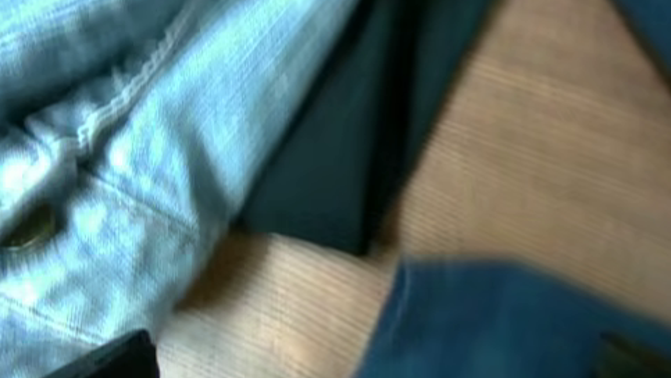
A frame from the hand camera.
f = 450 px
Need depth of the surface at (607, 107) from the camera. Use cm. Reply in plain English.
The distance from the camera to the surface at (607, 107) is 15.4 centimetres.

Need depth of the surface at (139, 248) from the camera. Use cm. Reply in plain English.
The distance from the camera to the surface at (139, 248) is 12.9 centimetres.

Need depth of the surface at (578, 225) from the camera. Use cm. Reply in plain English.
The distance from the camera to the surface at (578, 225) is 15.0 centimetres.

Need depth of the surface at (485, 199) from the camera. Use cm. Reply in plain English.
The distance from the camera to the surface at (485, 199) is 15.7 centimetres.

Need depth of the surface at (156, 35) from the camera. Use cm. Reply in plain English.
The distance from the camera to the surface at (156, 35) is 12.4 centimetres.

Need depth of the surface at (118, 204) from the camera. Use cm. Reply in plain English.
The distance from the camera to the surface at (118, 204) is 12.9 centimetres.

